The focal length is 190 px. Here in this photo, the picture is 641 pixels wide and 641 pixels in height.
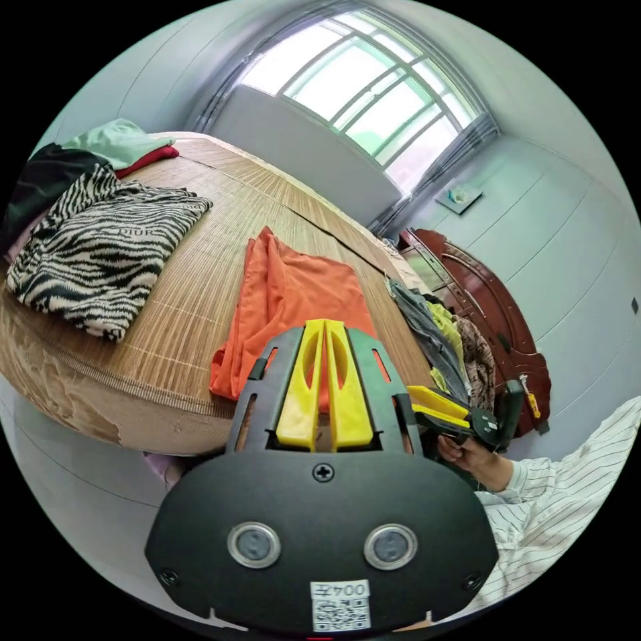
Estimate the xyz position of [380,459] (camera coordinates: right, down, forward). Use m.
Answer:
(0.018, 0.043, 0.047)

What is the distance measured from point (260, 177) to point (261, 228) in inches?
24.83

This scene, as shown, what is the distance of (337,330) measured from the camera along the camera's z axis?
117 mm

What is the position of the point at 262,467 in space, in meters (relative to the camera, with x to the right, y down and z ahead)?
(-0.018, 0.044, 0.045)

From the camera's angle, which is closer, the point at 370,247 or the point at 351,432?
the point at 351,432

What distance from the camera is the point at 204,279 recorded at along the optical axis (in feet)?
0.848

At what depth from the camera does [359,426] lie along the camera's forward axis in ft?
0.208

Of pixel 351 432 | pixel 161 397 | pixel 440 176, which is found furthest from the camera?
pixel 440 176

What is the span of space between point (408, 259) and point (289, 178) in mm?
1414

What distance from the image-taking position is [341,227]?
3.548ft

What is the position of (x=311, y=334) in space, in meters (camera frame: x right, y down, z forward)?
(-0.005, 0.008, 0.110)

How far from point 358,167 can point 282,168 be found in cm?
90.0

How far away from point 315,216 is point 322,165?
5.219ft

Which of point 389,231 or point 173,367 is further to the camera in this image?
point 389,231

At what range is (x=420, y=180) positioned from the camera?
1.929 meters

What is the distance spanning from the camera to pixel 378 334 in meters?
0.521

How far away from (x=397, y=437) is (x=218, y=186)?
28.77 inches

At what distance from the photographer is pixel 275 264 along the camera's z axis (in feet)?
1.144

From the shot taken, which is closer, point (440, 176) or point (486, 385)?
point (486, 385)

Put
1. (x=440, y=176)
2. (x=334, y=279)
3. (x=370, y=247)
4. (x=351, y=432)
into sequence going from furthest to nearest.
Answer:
1. (x=440, y=176)
2. (x=370, y=247)
3. (x=334, y=279)
4. (x=351, y=432)

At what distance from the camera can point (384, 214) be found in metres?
2.294

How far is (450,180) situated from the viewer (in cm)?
182.4
